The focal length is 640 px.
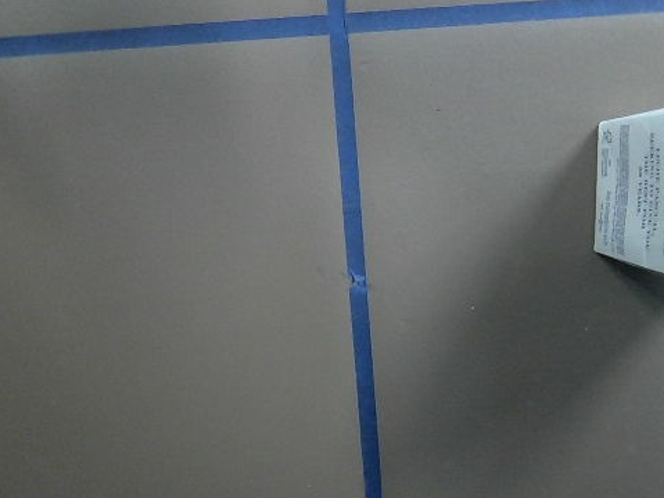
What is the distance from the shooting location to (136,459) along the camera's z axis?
360 millimetres

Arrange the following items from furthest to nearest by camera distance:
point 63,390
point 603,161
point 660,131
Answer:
1. point 63,390
2. point 603,161
3. point 660,131

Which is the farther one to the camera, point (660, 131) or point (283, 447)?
point (283, 447)

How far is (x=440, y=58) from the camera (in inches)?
13.02

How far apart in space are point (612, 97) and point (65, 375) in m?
0.326

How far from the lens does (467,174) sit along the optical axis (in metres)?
0.339

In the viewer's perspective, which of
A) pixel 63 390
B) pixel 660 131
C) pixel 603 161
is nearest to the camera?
pixel 660 131

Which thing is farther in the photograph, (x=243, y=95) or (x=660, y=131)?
(x=243, y=95)

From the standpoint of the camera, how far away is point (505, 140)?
336 mm

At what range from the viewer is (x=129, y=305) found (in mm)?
349

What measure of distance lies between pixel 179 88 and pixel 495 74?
162 mm

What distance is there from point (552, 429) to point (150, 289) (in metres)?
0.235

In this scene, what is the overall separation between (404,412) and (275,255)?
113 mm

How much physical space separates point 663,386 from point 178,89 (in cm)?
30.9

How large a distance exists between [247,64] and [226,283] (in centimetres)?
11.4

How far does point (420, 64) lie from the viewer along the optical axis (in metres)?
0.331

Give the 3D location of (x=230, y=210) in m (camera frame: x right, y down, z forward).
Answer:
(-0.053, -0.020, 0.342)

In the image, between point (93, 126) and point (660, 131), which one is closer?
point (660, 131)

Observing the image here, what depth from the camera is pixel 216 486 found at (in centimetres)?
36.2

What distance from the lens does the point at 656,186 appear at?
278 mm

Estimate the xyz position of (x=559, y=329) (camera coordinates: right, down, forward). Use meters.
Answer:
(0.125, 0.044, 0.350)

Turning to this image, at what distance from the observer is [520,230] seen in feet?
1.124

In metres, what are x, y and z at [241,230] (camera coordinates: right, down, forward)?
(-0.047, -0.009, 0.343)
